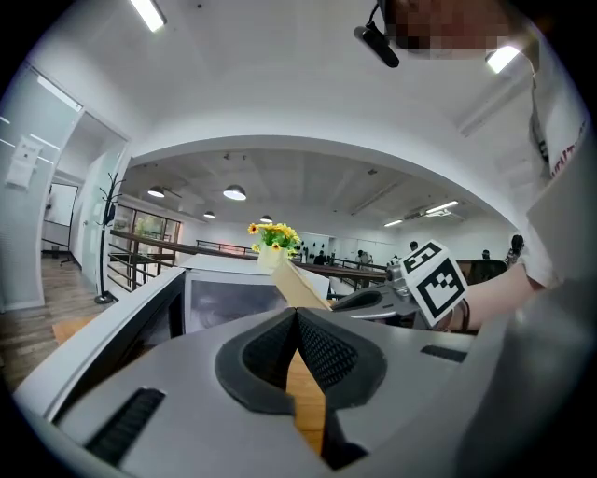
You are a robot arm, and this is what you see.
[request] depth check: the container at (298, 285) beyond point (268, 320)? (yes/no)
[reply] Yes
[request] depth check: point (369, 160) beyond point (397, 288)? (yes/no)
[reply] Yes
[request] depth check: point (396, 291) beyond point (374, 123)? (yes/no)
[reply] No
